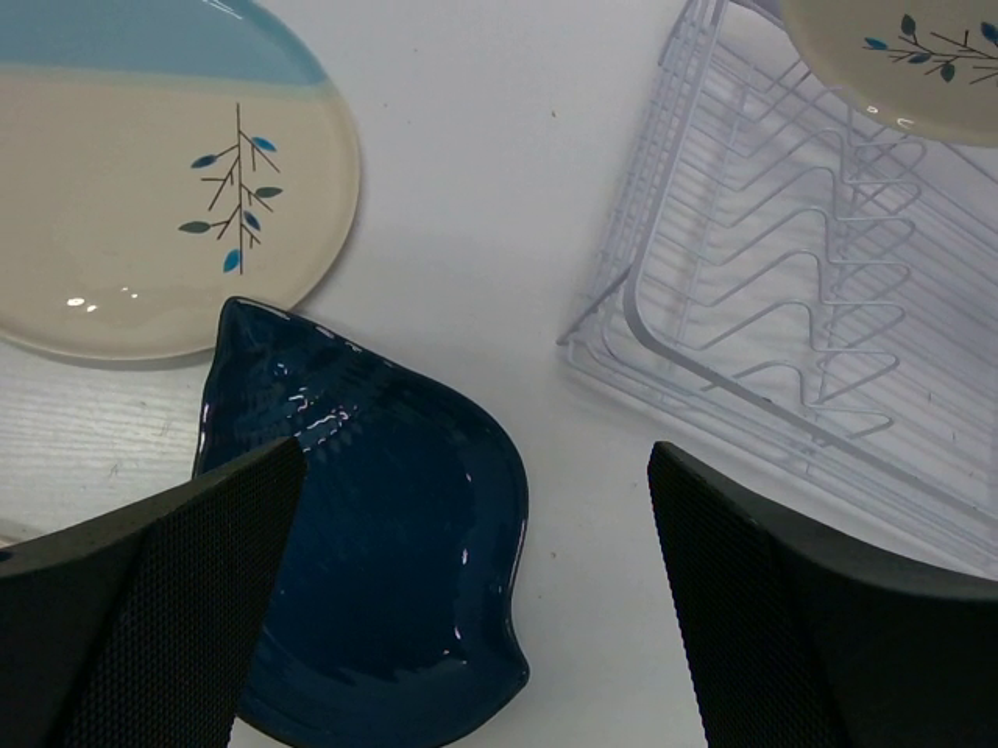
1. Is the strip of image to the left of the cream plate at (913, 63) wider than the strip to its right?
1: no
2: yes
2
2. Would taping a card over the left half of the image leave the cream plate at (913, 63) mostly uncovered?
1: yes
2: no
1
